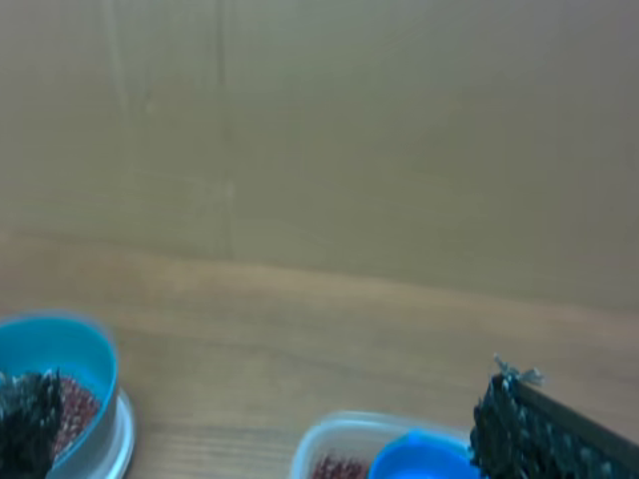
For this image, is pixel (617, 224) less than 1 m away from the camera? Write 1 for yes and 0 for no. 1
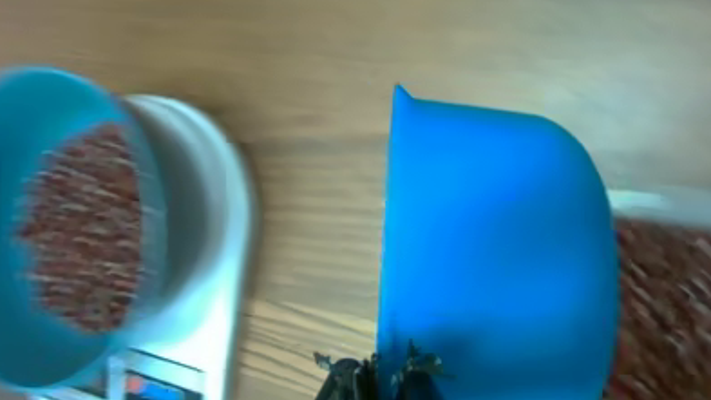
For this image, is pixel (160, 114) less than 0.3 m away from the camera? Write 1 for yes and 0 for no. 0
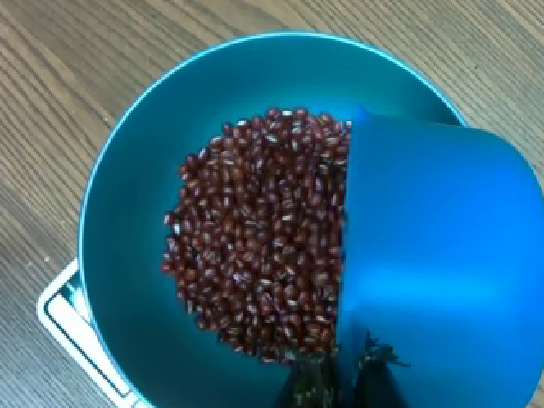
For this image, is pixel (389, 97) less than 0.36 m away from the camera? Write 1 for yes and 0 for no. 1
